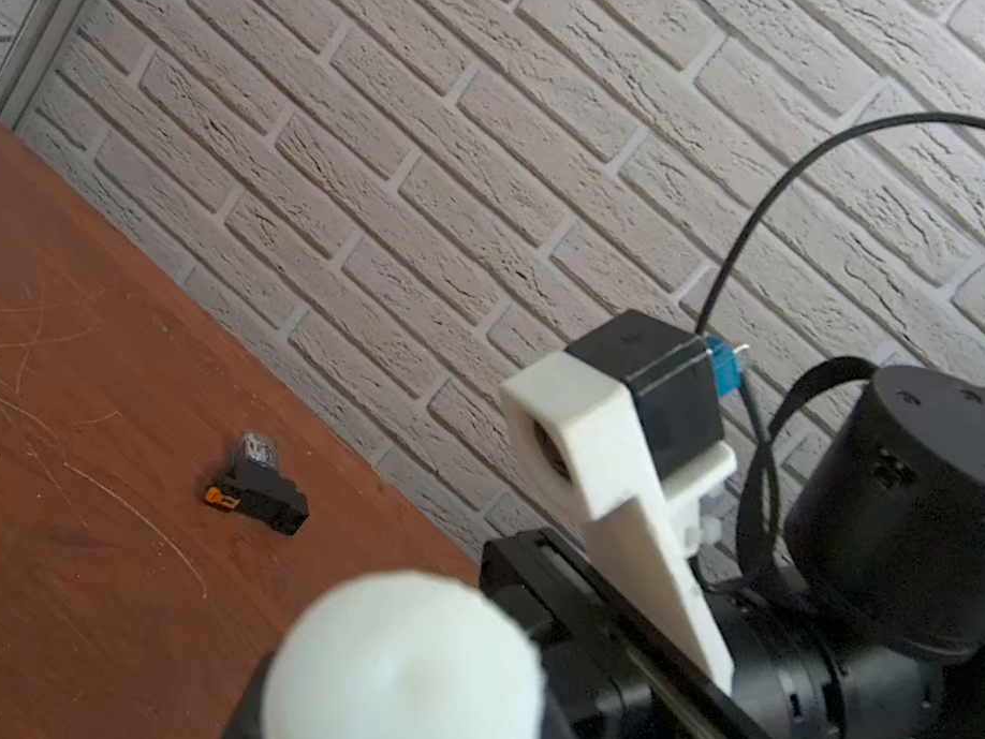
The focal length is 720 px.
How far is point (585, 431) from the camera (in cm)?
16.8
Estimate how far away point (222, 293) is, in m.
0.745
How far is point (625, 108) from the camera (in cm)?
62.4
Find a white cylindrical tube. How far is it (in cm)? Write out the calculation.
Pixel: (403, 688)
Edges: (263, 727), (539, 727)
Size in the image = 539 − 263 = 276 px
Actual size ≈ 2.4 cm
Depth = focal length × actual size ÷ size in the image = 720 × 2.4 ÷ 276 = 6.3 cm
